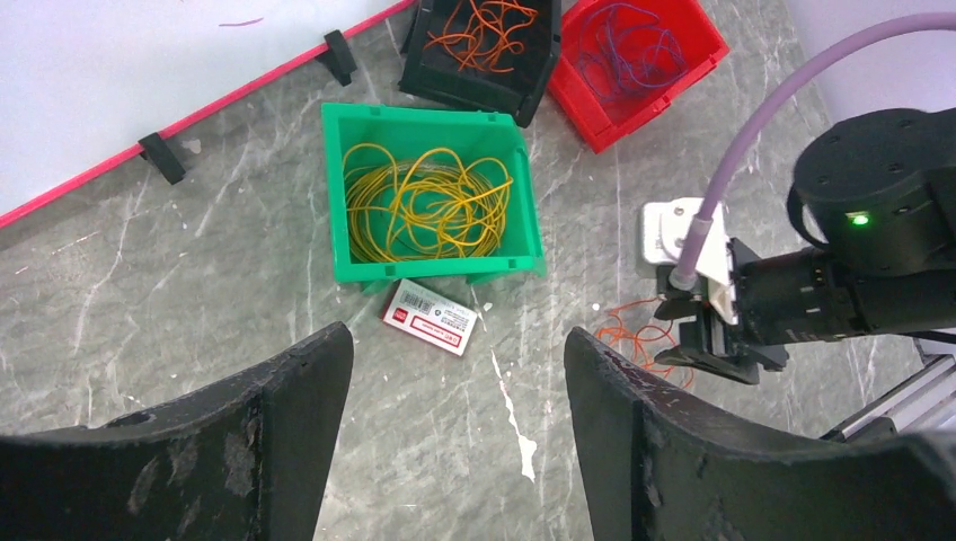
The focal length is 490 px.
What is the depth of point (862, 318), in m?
0.268
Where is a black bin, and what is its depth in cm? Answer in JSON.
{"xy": [506, 87], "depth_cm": 42.0}
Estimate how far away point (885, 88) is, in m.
0.659
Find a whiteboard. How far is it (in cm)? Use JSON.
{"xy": [117, 64], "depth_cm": 29.7}
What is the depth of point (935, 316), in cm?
24.4
